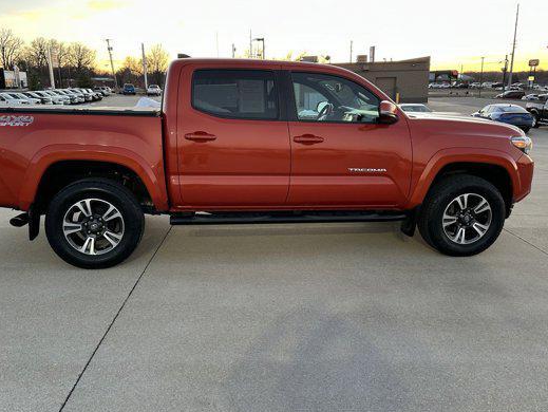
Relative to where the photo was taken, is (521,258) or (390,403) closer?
(390,403)

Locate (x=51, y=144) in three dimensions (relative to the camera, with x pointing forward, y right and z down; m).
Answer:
(4.18, -2.02, -0.56)

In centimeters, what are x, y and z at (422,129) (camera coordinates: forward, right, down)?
(480, 149, -77)

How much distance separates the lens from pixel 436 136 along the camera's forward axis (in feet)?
15.8

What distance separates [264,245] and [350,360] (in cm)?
242

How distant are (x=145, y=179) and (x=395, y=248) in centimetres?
286

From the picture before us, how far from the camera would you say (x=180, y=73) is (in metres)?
4.49

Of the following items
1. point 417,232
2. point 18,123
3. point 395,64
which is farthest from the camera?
point 395,64

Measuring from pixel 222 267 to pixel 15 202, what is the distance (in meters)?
2.06

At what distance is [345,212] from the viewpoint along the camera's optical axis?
4967mm

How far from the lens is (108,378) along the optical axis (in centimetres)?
285

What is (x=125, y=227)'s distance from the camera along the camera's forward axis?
177 inches

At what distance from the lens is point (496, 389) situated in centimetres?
287

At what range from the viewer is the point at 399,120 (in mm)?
4774

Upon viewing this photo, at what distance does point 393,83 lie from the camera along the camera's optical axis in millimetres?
40861

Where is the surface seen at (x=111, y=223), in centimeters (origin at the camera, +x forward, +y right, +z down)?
(465, -163, 17)

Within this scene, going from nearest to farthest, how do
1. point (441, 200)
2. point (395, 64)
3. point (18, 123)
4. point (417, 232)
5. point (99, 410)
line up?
point (99, 410), point (18, 123), point (441, 200), point (417, 232), point (395, 64)

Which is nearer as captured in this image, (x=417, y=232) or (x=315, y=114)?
(x=315, y=114)

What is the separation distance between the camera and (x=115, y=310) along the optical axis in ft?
12.3

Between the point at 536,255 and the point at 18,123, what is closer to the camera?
the point at 18,123

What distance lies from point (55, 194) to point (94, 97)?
2369 inches

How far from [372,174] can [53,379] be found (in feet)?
10.9

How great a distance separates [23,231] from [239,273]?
3.14 m
